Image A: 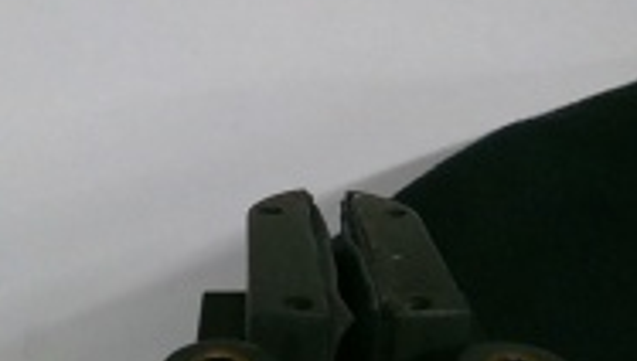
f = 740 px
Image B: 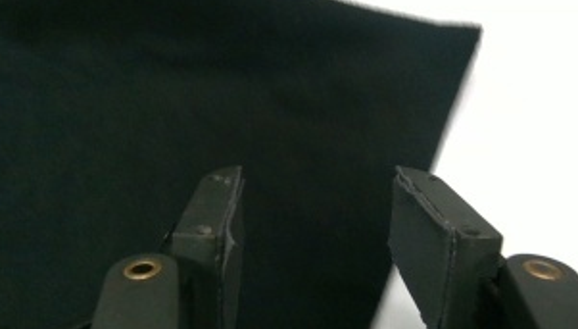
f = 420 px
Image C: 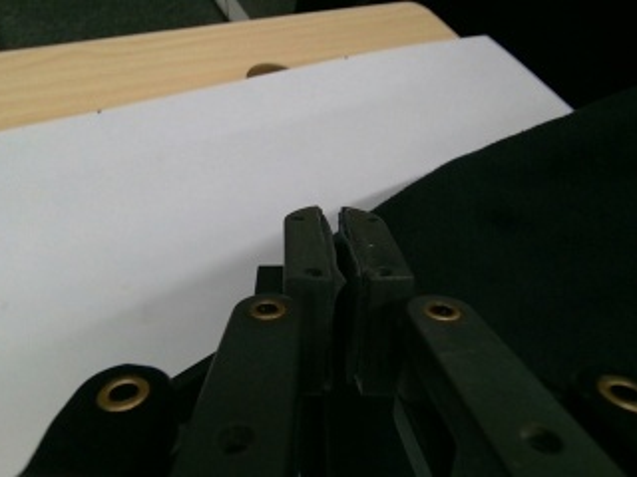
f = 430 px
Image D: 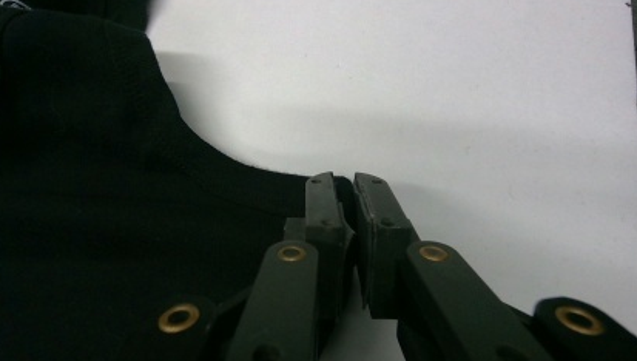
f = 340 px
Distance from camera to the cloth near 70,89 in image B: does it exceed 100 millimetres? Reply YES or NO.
YES
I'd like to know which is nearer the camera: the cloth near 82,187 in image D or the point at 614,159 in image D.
the point at 614,159 in image D
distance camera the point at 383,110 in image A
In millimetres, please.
252 millimetres
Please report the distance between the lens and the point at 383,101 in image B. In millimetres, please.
214 millimetres
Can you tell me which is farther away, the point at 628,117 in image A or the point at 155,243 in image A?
the point at 628,117 in image A
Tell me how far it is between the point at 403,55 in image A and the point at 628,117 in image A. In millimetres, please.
82 millimetres
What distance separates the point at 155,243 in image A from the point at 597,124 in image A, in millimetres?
158 millimetres
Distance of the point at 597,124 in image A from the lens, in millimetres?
263 millimetres
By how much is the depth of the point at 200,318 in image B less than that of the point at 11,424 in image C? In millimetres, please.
95 millimetres
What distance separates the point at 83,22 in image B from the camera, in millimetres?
230 millimetres
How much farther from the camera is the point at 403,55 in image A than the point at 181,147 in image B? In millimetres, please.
61 millimetres
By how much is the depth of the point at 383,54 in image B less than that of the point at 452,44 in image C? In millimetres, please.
209 millimetres
